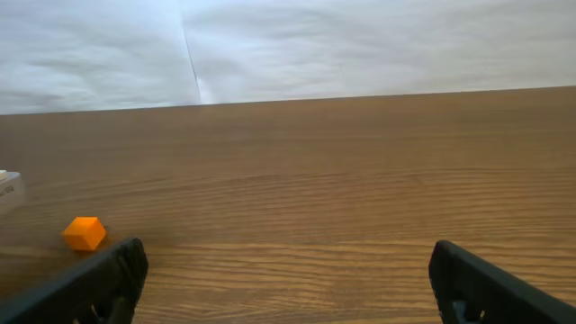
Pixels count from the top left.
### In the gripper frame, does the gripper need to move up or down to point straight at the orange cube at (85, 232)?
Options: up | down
down

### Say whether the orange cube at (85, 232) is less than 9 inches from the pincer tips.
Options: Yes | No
No

